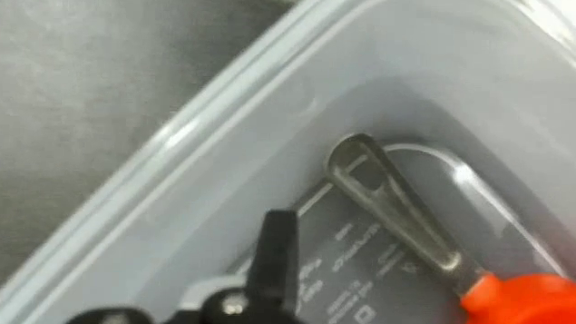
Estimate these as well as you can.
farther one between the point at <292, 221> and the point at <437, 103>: The point at <437, 103>
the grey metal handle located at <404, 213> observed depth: 21.5 centimeters
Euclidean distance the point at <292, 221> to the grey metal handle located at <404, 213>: 7.8 centimeters
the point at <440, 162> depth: 21.8 centimeters
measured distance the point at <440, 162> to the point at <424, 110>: 1.8 centimeters
